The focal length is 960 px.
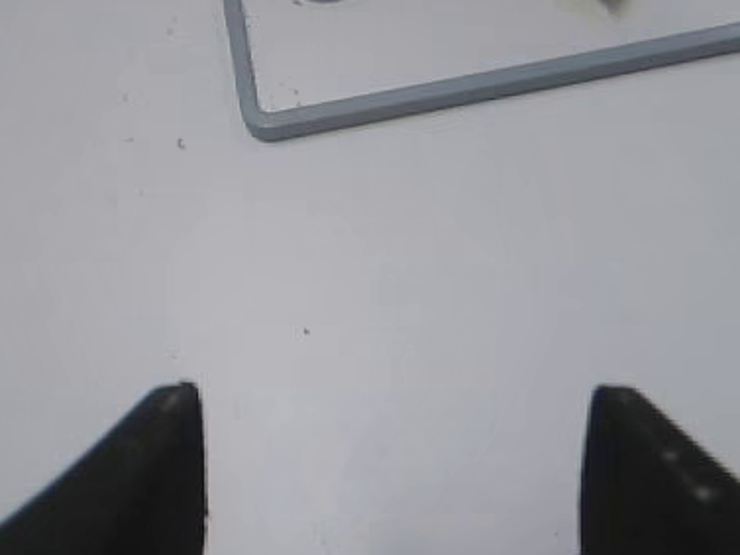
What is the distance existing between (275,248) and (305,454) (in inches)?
3.16

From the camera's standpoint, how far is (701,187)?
38.3cm

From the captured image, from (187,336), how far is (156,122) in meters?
0.094

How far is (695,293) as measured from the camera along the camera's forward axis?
37.0cm

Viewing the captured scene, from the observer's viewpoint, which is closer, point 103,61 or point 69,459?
point 69,459

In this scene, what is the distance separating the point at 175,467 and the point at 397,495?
25.2cm

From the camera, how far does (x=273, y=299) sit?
37.4 cm

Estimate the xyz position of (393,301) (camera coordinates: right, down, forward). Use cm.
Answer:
(0.9, 0.9, 37.2)

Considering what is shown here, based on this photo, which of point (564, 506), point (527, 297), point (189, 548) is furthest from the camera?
point (527, 297)

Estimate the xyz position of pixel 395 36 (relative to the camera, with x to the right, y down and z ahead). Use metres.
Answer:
(0.011, -0.102, 0.402)

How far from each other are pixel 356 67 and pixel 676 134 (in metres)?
0.134

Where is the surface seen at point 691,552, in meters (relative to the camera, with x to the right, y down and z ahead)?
(0.028, 0.023, 0.086)

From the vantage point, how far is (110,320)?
0.373m

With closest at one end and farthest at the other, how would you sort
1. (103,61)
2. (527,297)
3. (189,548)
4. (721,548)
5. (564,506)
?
1. (721,548)
2. (189,548)
3. (564,506)
4. (527,297)
5. (103,61)

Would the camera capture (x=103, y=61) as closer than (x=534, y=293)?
No

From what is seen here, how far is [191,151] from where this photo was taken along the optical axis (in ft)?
1.293

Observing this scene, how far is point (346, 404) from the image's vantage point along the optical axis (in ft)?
1.182

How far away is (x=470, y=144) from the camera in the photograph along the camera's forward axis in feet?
1.288

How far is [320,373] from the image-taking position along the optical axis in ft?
1.195

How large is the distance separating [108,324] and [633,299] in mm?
200

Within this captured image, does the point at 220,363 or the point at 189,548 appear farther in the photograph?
the point at 220,363

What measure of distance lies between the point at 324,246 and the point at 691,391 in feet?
0.483

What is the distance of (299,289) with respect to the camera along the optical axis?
375 millimetres
